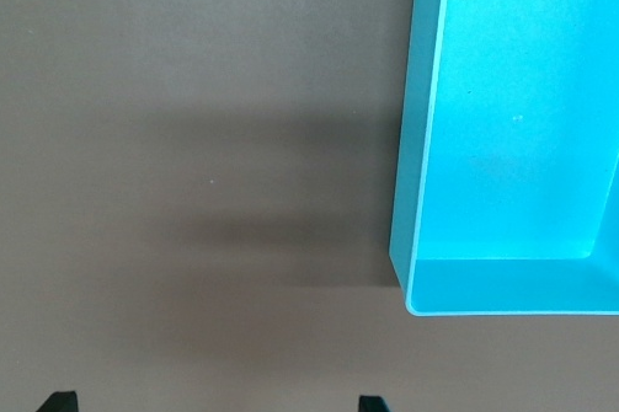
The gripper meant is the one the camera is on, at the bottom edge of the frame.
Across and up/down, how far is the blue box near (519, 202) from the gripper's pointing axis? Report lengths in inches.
11.4 inches to the right and 2.1 inches up
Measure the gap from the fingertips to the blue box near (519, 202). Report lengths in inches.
17.5 inches
